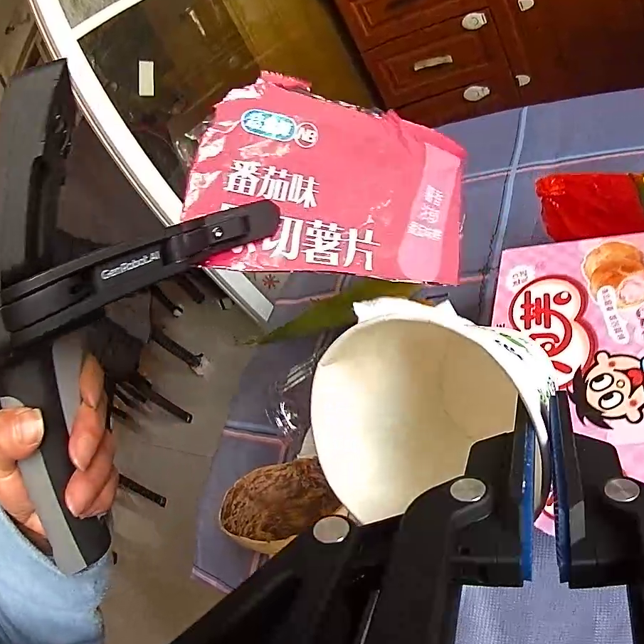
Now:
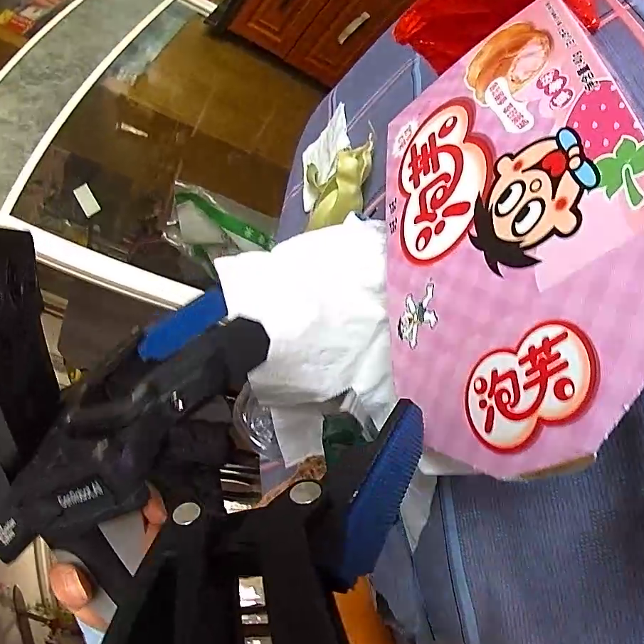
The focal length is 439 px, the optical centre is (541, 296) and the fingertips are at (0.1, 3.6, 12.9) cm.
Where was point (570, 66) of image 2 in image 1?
out of view
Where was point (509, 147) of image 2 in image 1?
[608, 348]
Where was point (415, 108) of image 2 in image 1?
[532, 257]
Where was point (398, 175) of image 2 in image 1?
[510, 306]
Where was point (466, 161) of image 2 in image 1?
[574, 337]
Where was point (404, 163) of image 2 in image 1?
[517, 300]
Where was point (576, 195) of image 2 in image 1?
[643, 402]
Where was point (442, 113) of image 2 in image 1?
[559, 283]
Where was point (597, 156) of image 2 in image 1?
out of view
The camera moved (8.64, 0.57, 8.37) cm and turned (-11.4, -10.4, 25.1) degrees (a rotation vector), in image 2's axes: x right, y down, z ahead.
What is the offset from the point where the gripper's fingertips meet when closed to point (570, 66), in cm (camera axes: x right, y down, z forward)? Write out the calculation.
Same point in image 1: out of view, so can't triangulate
Depth ≈ 13.6 cm
Right of the camera ≈ 1.0 cm
Down from the camera ≈ -7.9 cm
Offset = (right, down, depth) - fingertips = (1.0, -7.9, 13.6) - (0.1, 3.6, 12.9) = (0.9, -11.5, 0.7) cm
Would the fingertips close on that exact spot? no
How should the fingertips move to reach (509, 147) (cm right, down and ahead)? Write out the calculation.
Same point in image 1: (608, 348)
Lens distortion: small
Without the rotation = (608, 348) rotated by (11.4, 10.4, -25.1) degrees = (688, 210)
Disparity in x = 688 - 509 = 179 px
Pixels from centre = 688 - 541 = 147 px
Depth = (focal length * move right - pixels from centre * move ahead) / disparity = (439 * 8.64 - 147 * 8.37) / 179 = (3792.96 - 1230.39) / 179 = 2562.57 / 179 = 14.3 cm
Right of the camera ≈ -1.1 cm
Down from the camera ≈ -5.0 cm
Offset = (right, down, depth) - fingertips = (-1.1, -5.0, 14.3) - (0.1, 3.6, 12.9) = (-1.2, -8.6, 1.4) cm
Would the fingertips close on that exact spot? no
